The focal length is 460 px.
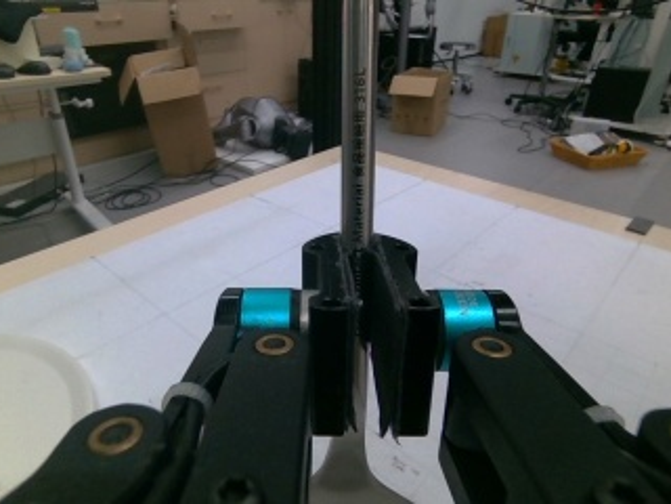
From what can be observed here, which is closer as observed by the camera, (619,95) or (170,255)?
(170,255)

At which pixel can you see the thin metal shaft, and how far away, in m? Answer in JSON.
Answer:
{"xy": [359, 135], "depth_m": 0.096}

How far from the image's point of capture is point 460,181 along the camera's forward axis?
0.673m

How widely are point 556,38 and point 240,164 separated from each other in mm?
3345

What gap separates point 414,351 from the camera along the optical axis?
8.0cm

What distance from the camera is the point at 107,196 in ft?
6.884

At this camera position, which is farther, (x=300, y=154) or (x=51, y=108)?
(x=300, y=154)

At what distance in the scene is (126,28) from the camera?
91.49 inches

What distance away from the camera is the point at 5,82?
4.044ft

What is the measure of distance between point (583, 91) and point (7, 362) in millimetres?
3885

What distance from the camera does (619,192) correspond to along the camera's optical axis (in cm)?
230.0

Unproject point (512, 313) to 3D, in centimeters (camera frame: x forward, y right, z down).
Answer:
(8.2, 3.1, 1.1)

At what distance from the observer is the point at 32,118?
173.6 centimetres

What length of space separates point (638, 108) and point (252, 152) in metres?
2.555

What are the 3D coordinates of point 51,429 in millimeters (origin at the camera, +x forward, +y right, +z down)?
(250, -163, 101)

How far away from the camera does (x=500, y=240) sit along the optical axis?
478 millimetres

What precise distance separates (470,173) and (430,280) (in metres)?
2.224

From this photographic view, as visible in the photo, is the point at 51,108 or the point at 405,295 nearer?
the point at 405,295
